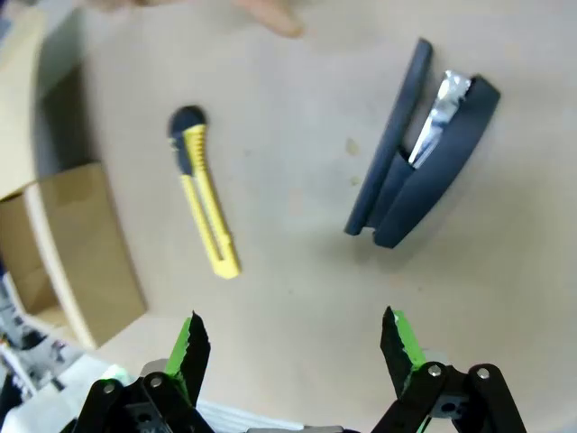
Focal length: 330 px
Can you tell if the surface at <28, 241> is closer to the camera than the surface at <295, 234>? -> no
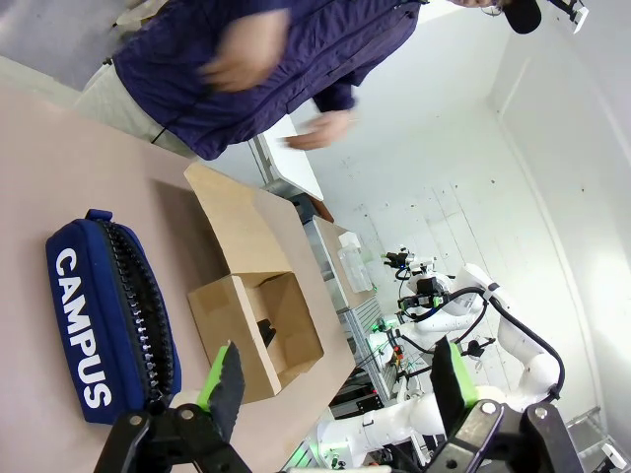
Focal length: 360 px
Can you tell if the surface at <128, 112> is closer to the camera than the surface at <424, 299>? -> yes
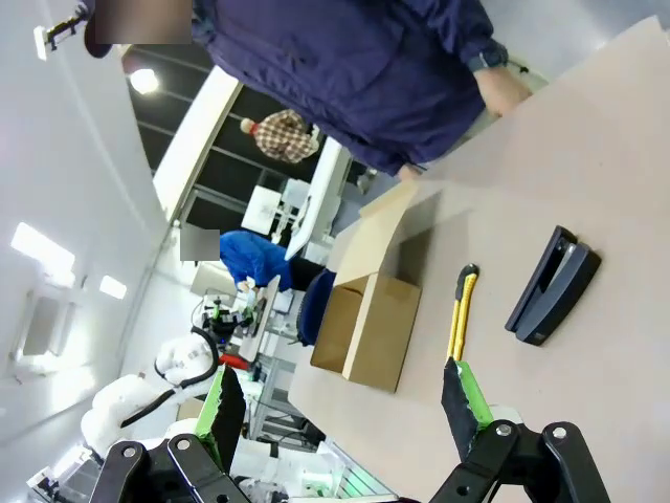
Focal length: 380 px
Can you tell if the surface at <616, 210> is closer to the camera than the surface at <609, 402>? -> no
